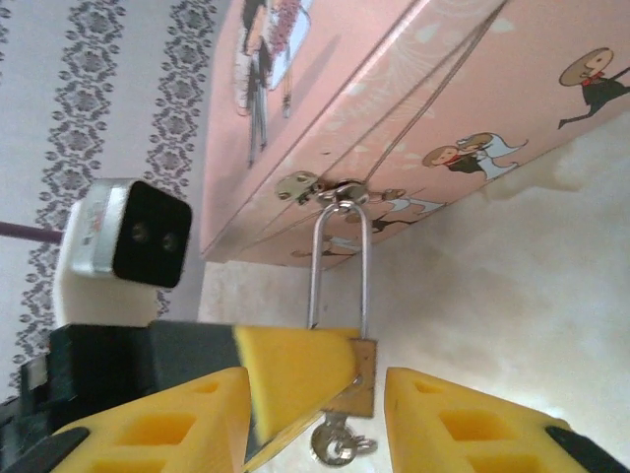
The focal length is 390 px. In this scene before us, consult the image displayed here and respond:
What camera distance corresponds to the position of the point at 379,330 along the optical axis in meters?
0.21

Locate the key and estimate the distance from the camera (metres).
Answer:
(335, 443), 0.127 metres

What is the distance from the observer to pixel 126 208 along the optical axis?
6.19 inches

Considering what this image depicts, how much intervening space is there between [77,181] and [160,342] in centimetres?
56.0

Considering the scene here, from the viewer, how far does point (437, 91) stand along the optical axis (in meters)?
0.11

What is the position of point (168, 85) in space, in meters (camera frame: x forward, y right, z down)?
(0.629, -0.239, -0.254)

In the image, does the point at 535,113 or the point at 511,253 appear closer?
the point at 535,113

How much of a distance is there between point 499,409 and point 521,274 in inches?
3.42

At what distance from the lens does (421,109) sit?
0.11m

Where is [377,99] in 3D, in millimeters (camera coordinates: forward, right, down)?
(109, 18, -40)

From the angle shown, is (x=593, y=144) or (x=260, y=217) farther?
(x=260, y=217)

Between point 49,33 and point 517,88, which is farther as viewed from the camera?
point 49,33

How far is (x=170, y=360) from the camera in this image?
0.12m

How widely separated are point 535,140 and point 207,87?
24.65 inches

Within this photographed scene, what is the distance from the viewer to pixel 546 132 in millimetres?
129

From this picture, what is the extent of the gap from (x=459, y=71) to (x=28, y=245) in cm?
64.0

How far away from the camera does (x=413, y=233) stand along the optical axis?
198 millimetres

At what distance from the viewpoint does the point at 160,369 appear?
0.400 feet
